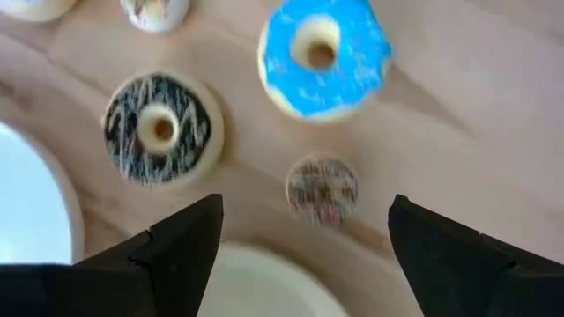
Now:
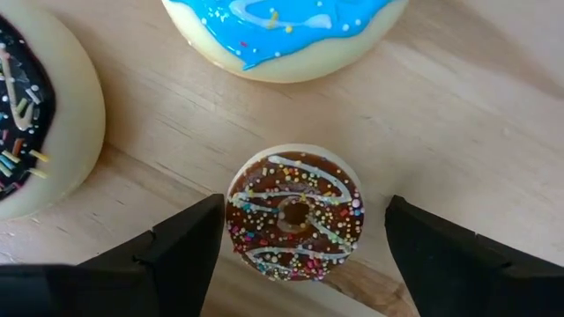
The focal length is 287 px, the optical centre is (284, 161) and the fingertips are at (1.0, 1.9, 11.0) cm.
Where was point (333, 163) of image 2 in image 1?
[342, 162]
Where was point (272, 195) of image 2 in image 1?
[312, 177]
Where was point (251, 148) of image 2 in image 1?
[301, 155]
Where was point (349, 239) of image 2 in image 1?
[351, 204]
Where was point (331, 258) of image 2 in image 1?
[341, 214]
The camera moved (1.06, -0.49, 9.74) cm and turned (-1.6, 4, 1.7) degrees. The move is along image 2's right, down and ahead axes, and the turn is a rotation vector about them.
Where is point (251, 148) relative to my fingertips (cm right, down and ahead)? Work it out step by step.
Same point in image 1: (301, 155)
Lens distortion: small
With the camera's turn undone = (301, 155) rotated by (1.6, -4, -1.7) degrees = (281, 147)
Shift in x = 281 - 251 = 30 px
Pixels from centre = 281 - 284 = -3 px
Depth = (focal length · move right - pixels from centre · move ahead) / shift = (287 · 1.06 - (-3) · 9.74) / 30 = (304.22 - (-29.22)) / 30 = 333.44 / 30 = 11.1 cm
Right of the camera = (x - centre x) · depth / focal length = (251 - 284) · 11.1 / 287 = -1.3 cm
Down from the camera = (y - centre y) · depth / focal length = (148 - 161) · 11.1 / 287 = -0.5 cm
Offset = (right, down, depth) - fingertips = (-1.3, -0.5, 11.1) - (1.0, 1.9, 11.0) = (-2.3, -2.4, 0.1) cm
Would closing now pinch that exact spot? no
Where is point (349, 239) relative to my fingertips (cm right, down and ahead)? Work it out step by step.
Same point in image 1: (351, 204)
Lens distortion: small
With the camera's turn undone = (351, 204) rotated by (1.6, -4, -1.7) degrees = (331, 194)
Shift in y = 194 - 239 = -45 px
Pixels from centre = 194 - 161 = 33 px
Depth = (focal length · move down - pixels from centre · move ahead) / shift = (287 · (-0.49) - 33 · 9.74) / (-45) = (-140.63 - 321.42) / (-45) = -462.05 / (-45) = 10.3 cm
Right of the camera = (x - centre x) · depth / focal length = (349 - 284) · 10.3 / 287 = 2.3 cm
Down from the camera = (y - centre y) · depth / focal length = (239 - 161) · 10.3 / 287 = 2.8 cm
Offset = (right, down, depth) - fingertips = (2.3, 2.8, 10.3) - (1.0, 1.9, 11.0) = (1.3, 0.9, -0.7) cm
Would closing now pinch that exact spot? yes
